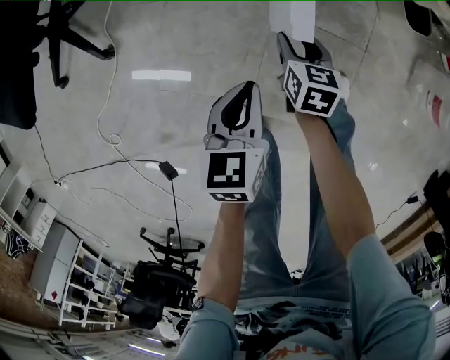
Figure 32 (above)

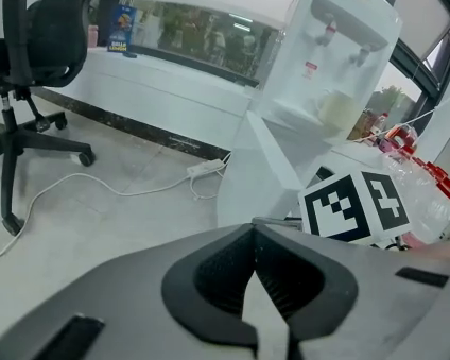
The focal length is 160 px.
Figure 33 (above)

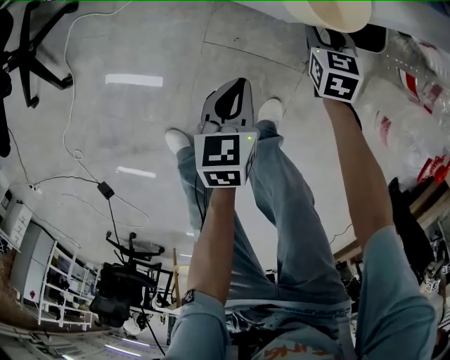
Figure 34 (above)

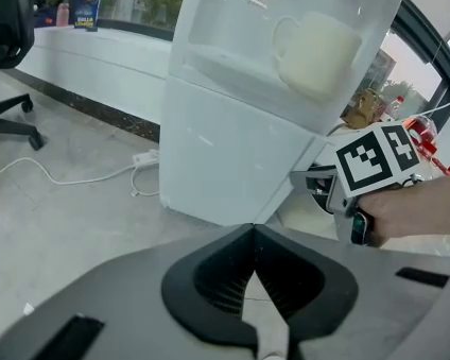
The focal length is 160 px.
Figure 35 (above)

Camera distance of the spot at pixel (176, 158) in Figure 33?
816 mm

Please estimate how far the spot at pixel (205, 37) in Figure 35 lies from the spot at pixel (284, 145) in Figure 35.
223 mm

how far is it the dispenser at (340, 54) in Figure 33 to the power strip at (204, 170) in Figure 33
685 mm

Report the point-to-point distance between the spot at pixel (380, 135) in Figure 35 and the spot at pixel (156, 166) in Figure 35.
646 mm

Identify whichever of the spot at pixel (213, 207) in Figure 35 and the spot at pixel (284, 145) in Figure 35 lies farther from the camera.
The spot at pixel (213, 207) in Figure 35

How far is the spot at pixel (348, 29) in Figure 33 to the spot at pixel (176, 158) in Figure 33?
854 mm

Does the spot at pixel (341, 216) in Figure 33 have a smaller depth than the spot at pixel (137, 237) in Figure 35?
Yes

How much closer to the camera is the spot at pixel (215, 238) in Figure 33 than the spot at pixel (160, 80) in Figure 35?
407 mm

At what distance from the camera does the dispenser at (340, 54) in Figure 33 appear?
269 mm

